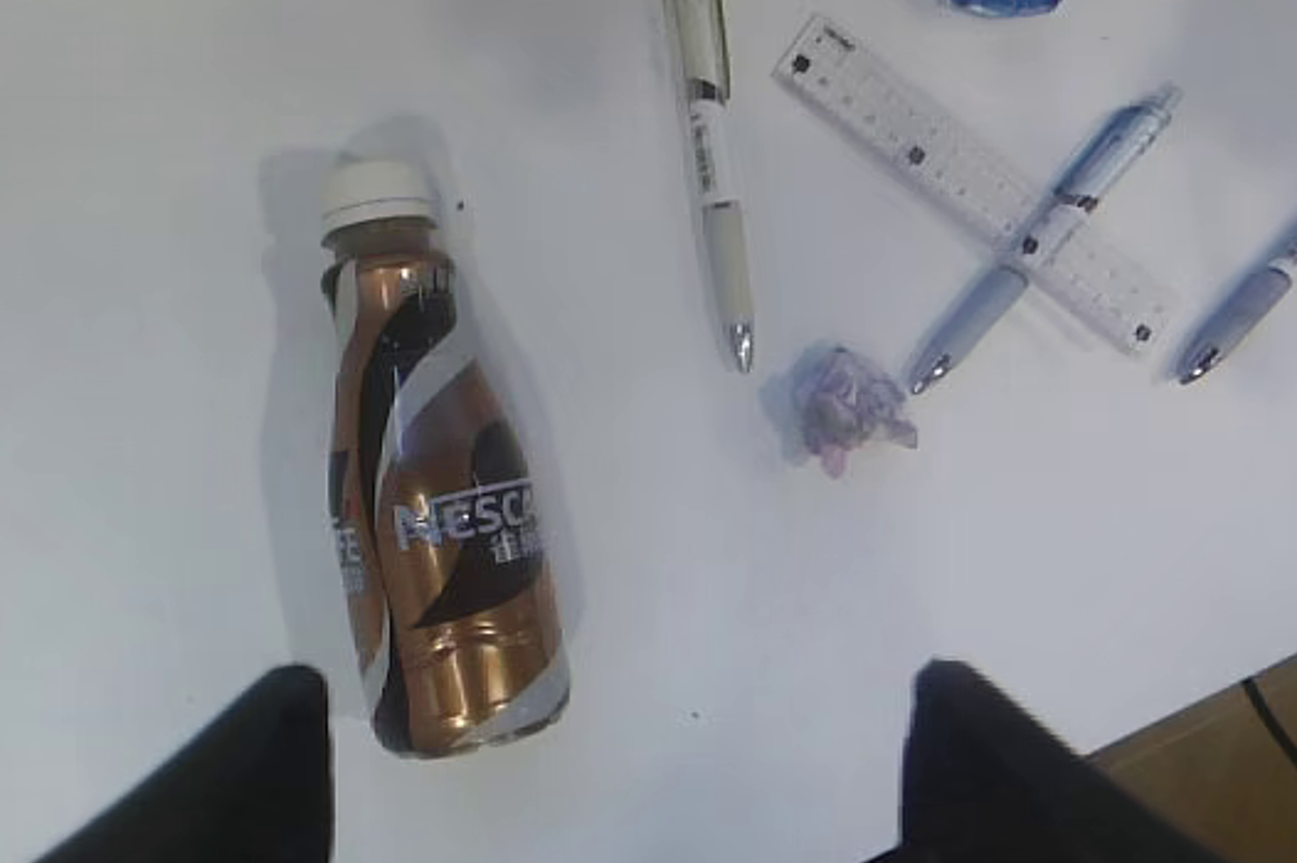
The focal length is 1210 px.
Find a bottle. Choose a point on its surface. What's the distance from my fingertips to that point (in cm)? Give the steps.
Where the fingertips would meet: at (622, 749), depth ≈ 12.0 cm
Bottle: at (430, 484), depth ≈ 32.3 cm
Ahead = object depth - fingertip depth = 32.3 - 12.0 = 20.3 cm
Right of the fingertips ≈ -4.8 cm
Down from the fingertips ≈ -1.7 cm
Straight-line distance = sqrt(ahead^2 + right^2 + down^2) = sqrt(20.3^2 + (-4.8)^2 + (-1.7)^2) = 20.9 cm
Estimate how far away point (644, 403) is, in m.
0.393
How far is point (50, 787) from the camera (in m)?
0.349
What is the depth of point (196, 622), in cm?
35.9
